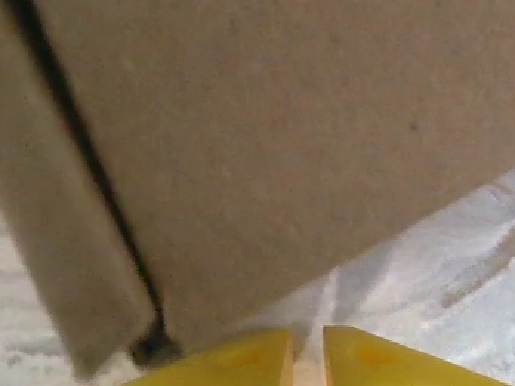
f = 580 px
distance camera to the box at pixel (333, 8) (cm): 9
hand-cam up/down offset from the gripper's centerline to the box at pixel (333, 8) (cm; positive means up): +5
